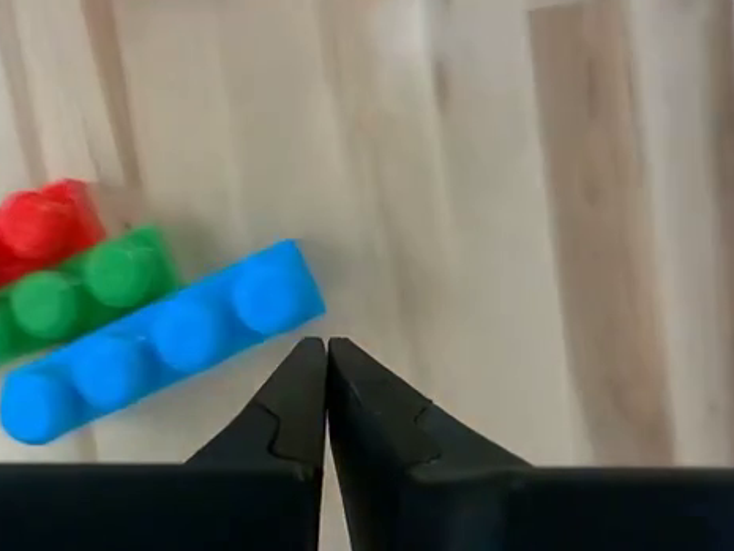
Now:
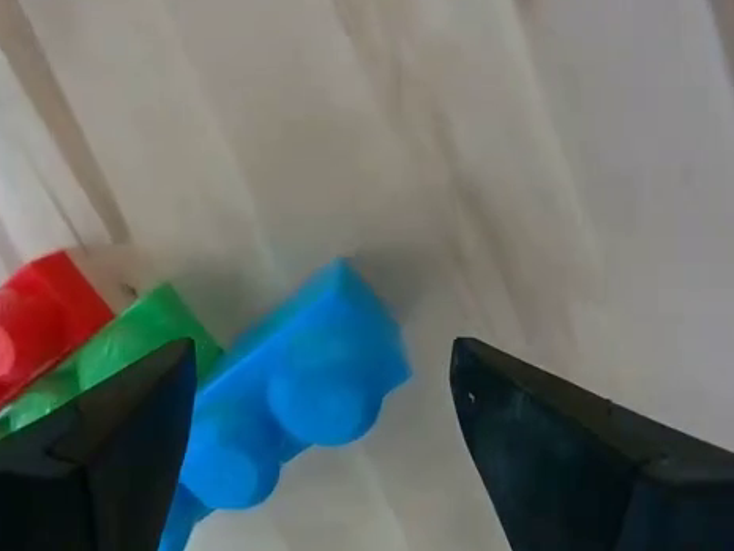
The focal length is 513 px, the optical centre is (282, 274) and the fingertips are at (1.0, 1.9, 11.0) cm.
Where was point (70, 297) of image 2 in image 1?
[85, 214]
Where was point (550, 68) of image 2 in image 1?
[452, 147]
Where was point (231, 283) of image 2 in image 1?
[205, 235]
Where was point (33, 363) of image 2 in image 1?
[51, 253]
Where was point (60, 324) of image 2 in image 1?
[73, 231]
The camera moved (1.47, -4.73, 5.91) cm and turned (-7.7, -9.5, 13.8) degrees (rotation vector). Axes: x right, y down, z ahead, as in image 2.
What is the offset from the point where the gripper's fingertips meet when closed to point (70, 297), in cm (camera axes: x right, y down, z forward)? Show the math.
In image 1: (85, 214)
Lens distortion: small
Without the rotation = (85, 214) rotated by (7.7, 9.5, -13.8) degrees = (158, 186)
Shift in y = 186 − 297 = -111 px
Pixels from centre = 186 − 274 = -88 px
Depth = (focal length × move down − pixels from centre × move ahead) / shift = (513 × (-4.73) − (-88) × 5.91) / (-111) = (-2426.49 − (-520.08)) / (-111) = -1906.41 / (-111) = 17.2 cm
Right of the camera = (x − centre x) × depth / focal length = (70 − 282) × 17.2 / 513 = -7.1 cm
Down from the camera = (y − centre y) × depth / focal length = (297 − 274) × 17.2 / 513 = 0.8 cm
Offset = (right, down, depth) − fingertips = (-7.1, 0.8, 17.2) − (1.0, 1.9, 11.0) = (-8.1, -1.1, 6.2) cm
If I closed now, would that point be between the fingertips? no
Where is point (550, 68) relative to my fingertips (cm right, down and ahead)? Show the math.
In image 1: (452, 147)
Lens distortion: small
Without the rotation = (452, 147) rotated by (7.7, 9.5, -13.8) degrees = (514, 6)
Shift in y = 6 − 68 = -62 px
Pixels from centre = 6 − 274 = -268 px
Depth = (focal length × move down − pixels from centre × move ahead) / shift = (513 × (-4.73) − (-268) × 5.91) / (-62) = (-2426.49 − (-1583.88)) / (-62) = -842.61 / (-62) = 13.6 cm
Right of the camera = (x − centre x) × depth / focal length = (550 − 282) × 13.6 / 513 = 7.1 cm
Down from the camera = (y − centre y) × depth / focal length = (68 − 274) × 13.6 / 513 = -5.5 cm
Offset = (right, down, depth) − fingertips = (7.1, -5.5, 13.6) − (1.0, 1.9, 11.0) = (6.1, -7.4, 2.6) cm
If I closed now, would that point be between the fingertips? no
